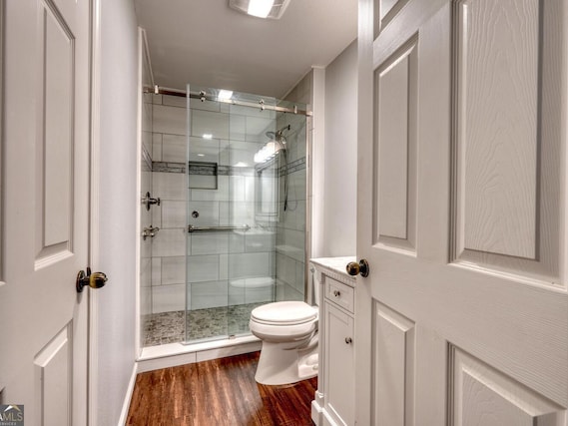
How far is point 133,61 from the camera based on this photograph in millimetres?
1647

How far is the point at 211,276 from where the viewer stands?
245 centimetres

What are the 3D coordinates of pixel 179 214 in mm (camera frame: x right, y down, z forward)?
(-1130, 22, 2900)

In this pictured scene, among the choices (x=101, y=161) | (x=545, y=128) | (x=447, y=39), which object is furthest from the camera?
(x=101, y=161)

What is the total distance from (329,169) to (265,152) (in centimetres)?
67

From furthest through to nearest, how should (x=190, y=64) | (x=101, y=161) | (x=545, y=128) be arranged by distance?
(x=190, y=64)
(x=101, y=161)
(x=545, y=128)

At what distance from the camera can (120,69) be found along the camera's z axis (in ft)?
4.16

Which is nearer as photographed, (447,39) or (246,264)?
(447,39)

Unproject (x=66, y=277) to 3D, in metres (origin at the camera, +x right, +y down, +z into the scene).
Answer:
(-0.54, 0.16, 0.66)

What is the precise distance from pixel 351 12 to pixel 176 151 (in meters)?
2.04

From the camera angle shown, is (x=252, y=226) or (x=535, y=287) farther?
(x=252, y=226)

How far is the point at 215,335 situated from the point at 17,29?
2222 mm

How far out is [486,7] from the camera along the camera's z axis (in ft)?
1.78

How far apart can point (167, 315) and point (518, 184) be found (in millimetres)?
3072

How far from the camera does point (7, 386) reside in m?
0.43

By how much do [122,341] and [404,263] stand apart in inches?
57.1

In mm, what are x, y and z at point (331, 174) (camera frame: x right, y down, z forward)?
(394, -322, 2255)

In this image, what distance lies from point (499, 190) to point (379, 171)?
1.29 feet

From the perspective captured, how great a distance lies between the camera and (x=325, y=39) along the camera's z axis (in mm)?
1975

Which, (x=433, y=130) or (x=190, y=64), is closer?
(x=433, y=130)

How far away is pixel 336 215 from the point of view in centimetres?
219

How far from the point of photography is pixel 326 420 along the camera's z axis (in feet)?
4.50

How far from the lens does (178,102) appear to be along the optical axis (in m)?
2.85
